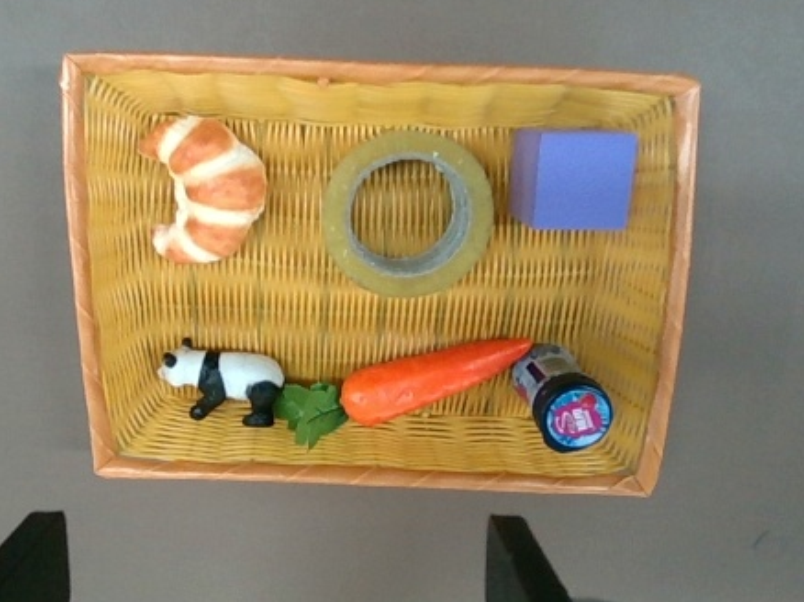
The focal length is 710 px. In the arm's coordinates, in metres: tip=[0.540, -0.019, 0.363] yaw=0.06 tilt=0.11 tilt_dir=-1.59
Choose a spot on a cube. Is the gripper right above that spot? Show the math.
Cube: pixel (569, 175)
Going straight down, the gripper lands at: (312, 273)
Gap right in the picture: about 0.164 m
Gap up in the picture: about 0.071 m
Picture right, in the arm's axes = (cos(yaw), sin(yaw)) = (cos(0.06), sin(0.06)) = (0.998, 0.060)
Picture up, in the arm's axes = (-sin(yaw), cos(yaw)) = (-0.060, 0.998)
Move = gap right * picture right + gap up * picture up = 0.164 * (0.998, 0.060) + 0.071 * (-0.060, 0.998) = (0.159, 0.081) m
Target = tip + move = (0.540, -0.019) + (0.159, 0.081) = (0.699, 0.062) m
Distance to move = sqrt(0.159^2 + 0.081^2) = 0.178 m
Lined up (within 0.02 m)? 0.178 >= 0.02, so no
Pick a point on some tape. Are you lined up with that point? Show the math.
Tape: pixel (428, 272)
Going straight down, the gripper lands at: (312, 273)
Gap right in the picture: about 0.079 m
Gap up in the picture: about 0.008 m
Picture right, in the arm's axes = (cos(yaw), sin(yaw)) = (cos(0.06), sin(0.06)) = (0.998, 0.060)
Picture up, in the arm's axes = (-sin(yaw), cos(yaw)) = (-0.060, 0.998)
Move = gap right * picture right + gap up * picture up = 0.079 * (0.998, 0.060) + 0.008 * (-0.060, 0.998) = (0.078, 0.013) m
Target = tip + move = (0.540, -0.019) + (0.078, 0.013) = (0.618, -0.006) m
Distance to move = sqrt(0.078^2 + 0.013^2) = 0.079 m
Lined up (within 0.02 m)? 0.079 >= 0.02, so no
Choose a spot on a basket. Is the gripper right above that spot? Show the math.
Basket: pixel (603, 294)
Going straight down, the gripper lands at: (312, 273)
Gap right in the picture: about 0.211 m
Gap up in the picture: about -0.018 m
Picture right, in the arm's axes = (cos(yaw), sin(yaw)) = (cos(0.06), sin(0.06)) = (0.998, 0.060)
Picture up, in the arm's axes = (-sin(yaw), cos(yaw)) = (-0.060, 0.998)
Move = gap right * picture right + gap up * picture up = 0.211 * (0.998, 0.060) + (-0.018) * (-0.060, 0.998) = (0.212, -0.005) m
Target = tip + move = (0.540, -0.019) + (0.212, -0.005) = (0.752, -0.024) m
Distance to move = sqrt(0.212^2 + (-0.005)^2) = 0.212 m
Lined up (within 0.02 m)? 0.212 >= 0.02, so no
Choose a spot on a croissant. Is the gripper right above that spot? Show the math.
Croissant: pixel (219, 178)
Going straight down, the gripper lands at: (312, 273)
Gap right in the picture: about -0.057 m
Gap up in the picture: about 0.073 m
Picture right, in the arm's axes = (cos(yaw), sin(yaw)) = (cos(0.06), sin(0.06)) = (0.998, 0.060)
Picture up, in the arm's axes = (-sin(yaw), cos(yaw)) = (-0.060, 0.998)
Move = gap right * picture right + gap up * picture up = -0.057 * (0.998, 0.060) + 0.073 * (-0.060, 0.998) = (-0.061, 0.069) m
Target = tip + move = (0.540, -0.019) + (-0.061, 0.069) = (0.479, 0.050) m
Distance to move = sqrt((-0.061)^2 + 0.069^2) = 0.092 m
Lined up (within 0.02 m)? 0.092 >= 0.02, so no
